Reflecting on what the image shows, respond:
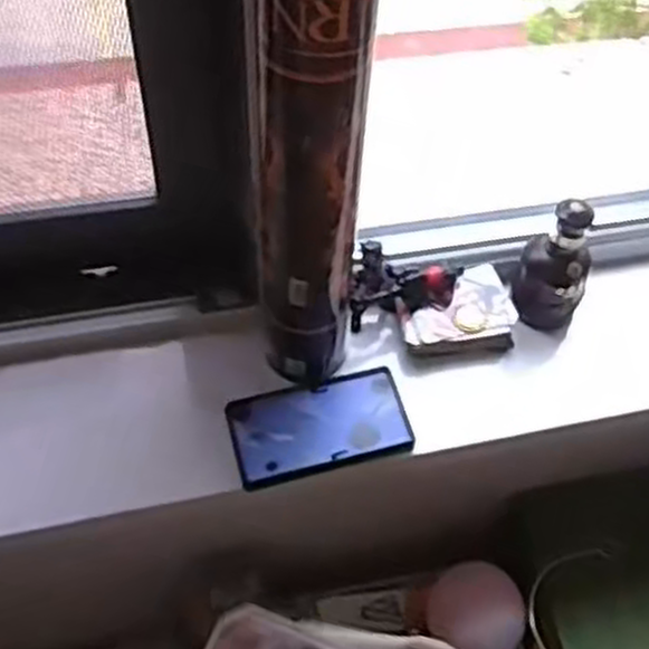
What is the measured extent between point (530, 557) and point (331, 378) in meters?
0.334

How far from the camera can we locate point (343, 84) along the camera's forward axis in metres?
0.487

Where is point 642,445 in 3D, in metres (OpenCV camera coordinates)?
(0.336, 0.126, 0.924)

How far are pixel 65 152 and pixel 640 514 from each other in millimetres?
685

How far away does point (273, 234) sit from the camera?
0.597 m

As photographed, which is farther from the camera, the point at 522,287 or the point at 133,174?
the point at 133,174

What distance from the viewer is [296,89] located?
1.603 feet

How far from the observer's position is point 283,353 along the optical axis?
27.89 inches

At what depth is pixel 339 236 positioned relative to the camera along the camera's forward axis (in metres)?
0.602

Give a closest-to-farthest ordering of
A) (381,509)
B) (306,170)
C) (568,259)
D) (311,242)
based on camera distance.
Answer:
(306,170)
(311,242)
(568,259)
(381,509)

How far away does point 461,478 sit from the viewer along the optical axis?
937mm

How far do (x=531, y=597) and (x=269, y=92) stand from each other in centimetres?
60.2

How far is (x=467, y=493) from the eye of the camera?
0.935m

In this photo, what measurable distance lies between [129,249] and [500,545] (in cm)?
48.2

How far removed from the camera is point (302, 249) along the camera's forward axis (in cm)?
59.8

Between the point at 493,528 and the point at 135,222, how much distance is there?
482 mm

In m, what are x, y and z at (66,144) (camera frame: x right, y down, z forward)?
(-0.253, -0.179, 0.886)

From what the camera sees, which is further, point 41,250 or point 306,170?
point 41,250

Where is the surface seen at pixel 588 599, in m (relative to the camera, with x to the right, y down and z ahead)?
(0.260, 0.268, 0.874)

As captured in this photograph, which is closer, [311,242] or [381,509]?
[311,242]

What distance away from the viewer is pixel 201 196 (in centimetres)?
71.9

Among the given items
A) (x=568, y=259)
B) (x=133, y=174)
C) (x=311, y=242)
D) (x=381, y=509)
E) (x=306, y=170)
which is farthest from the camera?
(x=381, y=509)

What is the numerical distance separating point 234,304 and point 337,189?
0.231 meters
